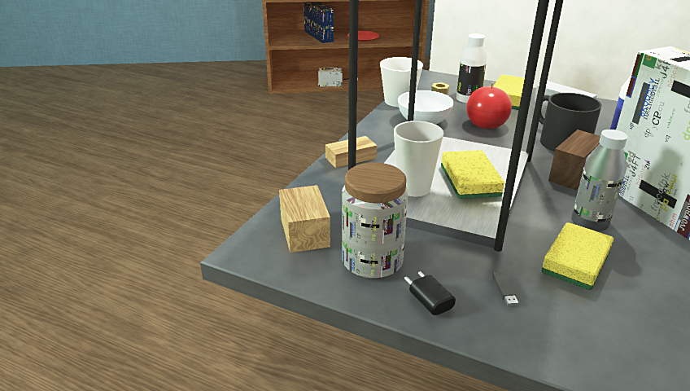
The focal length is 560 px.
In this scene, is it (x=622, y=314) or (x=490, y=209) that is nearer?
(x=622, y=314)

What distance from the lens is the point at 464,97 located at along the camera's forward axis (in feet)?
3.658

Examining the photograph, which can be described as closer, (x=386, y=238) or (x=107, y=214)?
(x=386, y=238)

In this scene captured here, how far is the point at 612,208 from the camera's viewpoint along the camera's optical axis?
0.732 meters

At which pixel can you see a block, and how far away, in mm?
(304,218), 686 mm

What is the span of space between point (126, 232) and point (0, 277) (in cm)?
35.9

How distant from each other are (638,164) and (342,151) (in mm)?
425

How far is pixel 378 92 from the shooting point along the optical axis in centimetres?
279.9

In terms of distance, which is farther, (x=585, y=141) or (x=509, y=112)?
(x=509, y=112)

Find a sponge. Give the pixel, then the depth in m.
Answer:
[472, 174], 0.794 m

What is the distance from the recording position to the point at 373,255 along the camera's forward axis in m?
0.637

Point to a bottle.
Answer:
(471, 68)

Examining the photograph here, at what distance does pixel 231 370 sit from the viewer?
1312mm

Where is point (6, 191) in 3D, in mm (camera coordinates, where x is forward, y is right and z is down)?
(1982, -1196, -13)

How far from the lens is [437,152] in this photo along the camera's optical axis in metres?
0.759

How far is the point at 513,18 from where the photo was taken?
1.252m

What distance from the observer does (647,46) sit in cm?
116.1

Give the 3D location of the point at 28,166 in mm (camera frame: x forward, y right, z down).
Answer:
(2138, -1204, -110)

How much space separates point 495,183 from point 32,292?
4.381 feet

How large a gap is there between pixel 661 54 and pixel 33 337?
146.2cm

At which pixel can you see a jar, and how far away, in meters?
(373, 219), 0.611 meters
